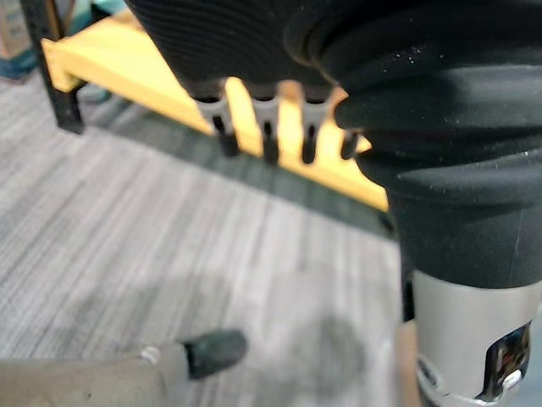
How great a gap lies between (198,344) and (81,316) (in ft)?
0.590

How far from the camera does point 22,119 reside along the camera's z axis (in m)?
0.498

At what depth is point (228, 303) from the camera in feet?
1.565

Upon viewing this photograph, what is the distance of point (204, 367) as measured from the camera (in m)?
0.400

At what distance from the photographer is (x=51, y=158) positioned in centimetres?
48.2

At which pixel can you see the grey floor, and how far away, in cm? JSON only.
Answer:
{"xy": [128, 254], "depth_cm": 45.1}

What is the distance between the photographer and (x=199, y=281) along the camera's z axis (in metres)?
0.476

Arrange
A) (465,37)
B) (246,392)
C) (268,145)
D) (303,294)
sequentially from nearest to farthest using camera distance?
(465,37)
(268,145)
(246,392)
(303,294)

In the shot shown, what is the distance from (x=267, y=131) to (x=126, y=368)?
0.181m

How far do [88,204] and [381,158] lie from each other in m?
0.554

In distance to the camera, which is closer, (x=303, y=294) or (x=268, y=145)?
(x=268, y=145)

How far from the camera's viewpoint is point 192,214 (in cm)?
54.1

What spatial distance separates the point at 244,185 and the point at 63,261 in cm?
37.8

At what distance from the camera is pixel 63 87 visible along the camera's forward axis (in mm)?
461

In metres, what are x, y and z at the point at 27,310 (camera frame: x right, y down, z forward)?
(-0.362, 0.141, 0.359)

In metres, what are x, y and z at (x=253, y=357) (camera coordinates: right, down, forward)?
(-0.045, 0.257, 0.449)

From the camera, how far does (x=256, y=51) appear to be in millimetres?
66
